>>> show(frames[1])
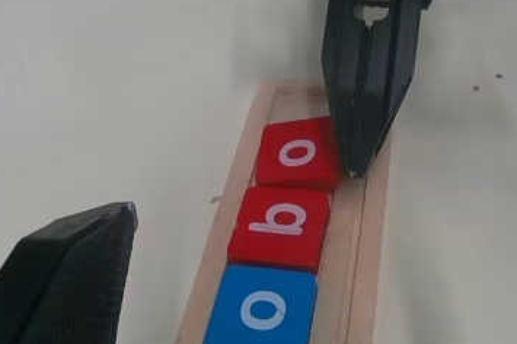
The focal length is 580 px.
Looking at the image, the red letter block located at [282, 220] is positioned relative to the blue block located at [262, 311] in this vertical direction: up.
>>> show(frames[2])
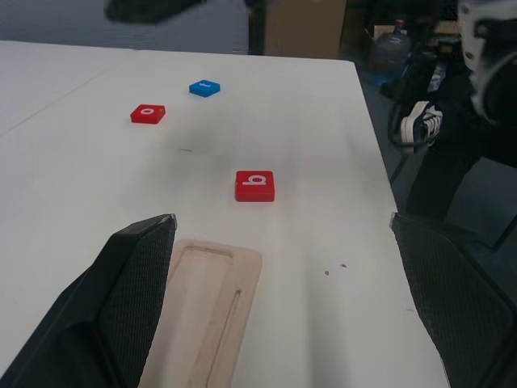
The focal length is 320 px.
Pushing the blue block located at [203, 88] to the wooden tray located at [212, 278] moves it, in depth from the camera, closer
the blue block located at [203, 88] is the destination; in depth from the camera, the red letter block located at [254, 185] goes farther
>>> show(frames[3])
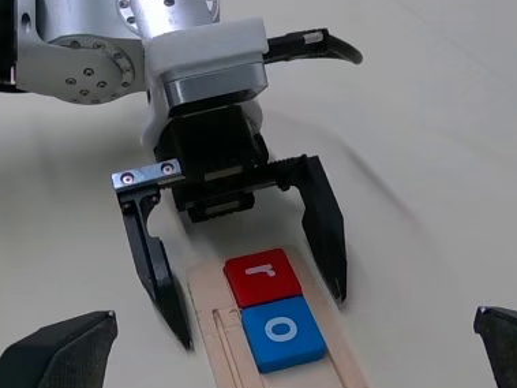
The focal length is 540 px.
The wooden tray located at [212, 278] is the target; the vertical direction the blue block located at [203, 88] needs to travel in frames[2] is down.
